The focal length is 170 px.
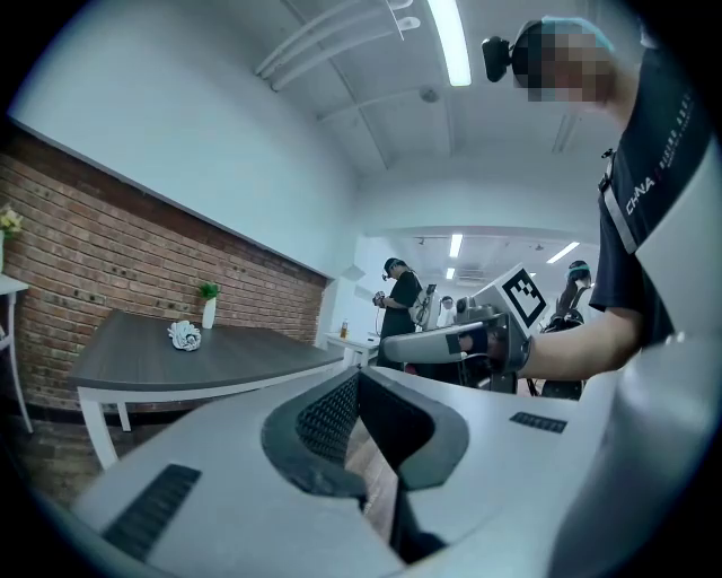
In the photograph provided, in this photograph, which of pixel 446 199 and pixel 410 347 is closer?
pixel 410 347

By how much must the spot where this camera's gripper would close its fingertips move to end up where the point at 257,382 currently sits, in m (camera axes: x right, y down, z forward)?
(-0.399, 0.317, 0.433)

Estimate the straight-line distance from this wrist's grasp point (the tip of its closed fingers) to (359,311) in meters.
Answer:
2.79

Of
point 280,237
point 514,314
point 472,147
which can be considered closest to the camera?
point 514,314

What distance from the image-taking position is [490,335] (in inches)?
5.66

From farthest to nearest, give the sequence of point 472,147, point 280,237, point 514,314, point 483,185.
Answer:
point 472,147
point 483,185
point 280,237
point 514,314

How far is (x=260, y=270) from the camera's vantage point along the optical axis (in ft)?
4.39

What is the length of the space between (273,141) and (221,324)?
1560 millimetres

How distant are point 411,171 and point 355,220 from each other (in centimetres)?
106.5

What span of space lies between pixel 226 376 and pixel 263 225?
3.657 ft

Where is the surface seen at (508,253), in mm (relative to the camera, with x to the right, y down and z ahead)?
(4031, -870, 3746)

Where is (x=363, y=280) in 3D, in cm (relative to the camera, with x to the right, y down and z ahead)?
(6.3, -8.3, 290.1)

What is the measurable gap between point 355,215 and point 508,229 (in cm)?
188.1

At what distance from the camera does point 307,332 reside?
1.92 meters

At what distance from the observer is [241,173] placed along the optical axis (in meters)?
0.95

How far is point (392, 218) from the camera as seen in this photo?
2010 millimetres

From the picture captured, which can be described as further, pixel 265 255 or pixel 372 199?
pixel 372 199

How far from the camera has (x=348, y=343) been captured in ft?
5.66

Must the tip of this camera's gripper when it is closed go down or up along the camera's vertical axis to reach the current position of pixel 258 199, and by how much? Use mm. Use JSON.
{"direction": "up", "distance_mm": 719}

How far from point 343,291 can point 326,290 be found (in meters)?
0.22

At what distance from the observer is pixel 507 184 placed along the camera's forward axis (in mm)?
1438

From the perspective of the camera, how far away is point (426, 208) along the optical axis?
1.83 m

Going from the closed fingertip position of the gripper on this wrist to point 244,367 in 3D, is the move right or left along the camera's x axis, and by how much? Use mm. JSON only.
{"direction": "left", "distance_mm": 478}

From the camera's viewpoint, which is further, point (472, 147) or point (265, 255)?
point (472, 147)

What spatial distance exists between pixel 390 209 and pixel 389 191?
1.065ft

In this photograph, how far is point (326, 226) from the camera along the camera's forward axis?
6.220ft

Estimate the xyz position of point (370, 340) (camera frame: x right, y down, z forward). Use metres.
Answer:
(0.122, 0.645, 1.937)
